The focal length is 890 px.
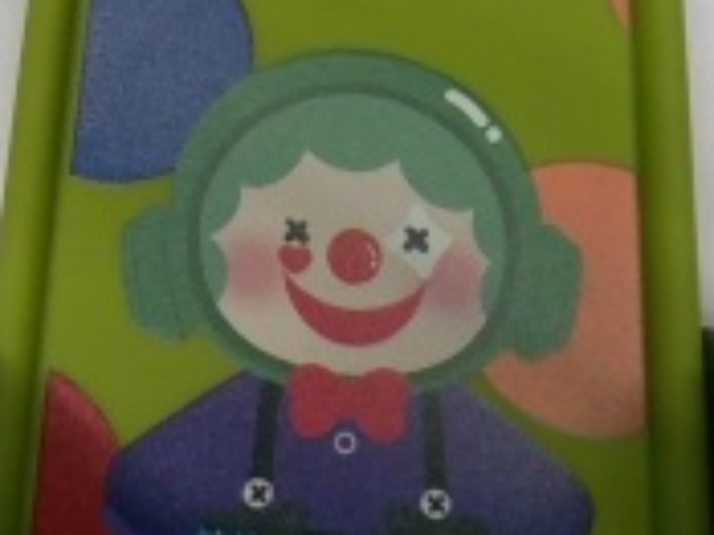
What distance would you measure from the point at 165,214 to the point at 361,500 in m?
0.032

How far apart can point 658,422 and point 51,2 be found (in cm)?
7.1

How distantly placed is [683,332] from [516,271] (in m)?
0.016

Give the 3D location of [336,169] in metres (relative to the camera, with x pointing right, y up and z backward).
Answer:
(-0.002, 0.009, -0.087)

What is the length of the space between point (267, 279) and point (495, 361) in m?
0.022

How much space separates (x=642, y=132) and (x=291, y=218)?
1.40 inches

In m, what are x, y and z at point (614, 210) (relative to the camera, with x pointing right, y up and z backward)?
(0.024, 0.005, -0.089)

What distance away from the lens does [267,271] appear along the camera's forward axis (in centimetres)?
8.4

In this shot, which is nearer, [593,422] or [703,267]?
[593,422]

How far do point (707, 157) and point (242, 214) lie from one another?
63mm

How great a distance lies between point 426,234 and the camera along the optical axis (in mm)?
86

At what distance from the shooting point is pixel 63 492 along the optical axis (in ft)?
0.249

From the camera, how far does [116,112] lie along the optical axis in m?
0.086

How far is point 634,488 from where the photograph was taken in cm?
8.2

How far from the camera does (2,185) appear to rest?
0.105m

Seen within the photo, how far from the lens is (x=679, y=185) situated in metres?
0.090

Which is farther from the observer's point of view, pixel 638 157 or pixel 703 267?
pixel 703 267

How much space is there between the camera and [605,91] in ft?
0.304

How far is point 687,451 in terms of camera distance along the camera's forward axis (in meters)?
0.083

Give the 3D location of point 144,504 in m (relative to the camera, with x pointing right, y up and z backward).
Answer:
(-0.019, -0.021, -0.077)
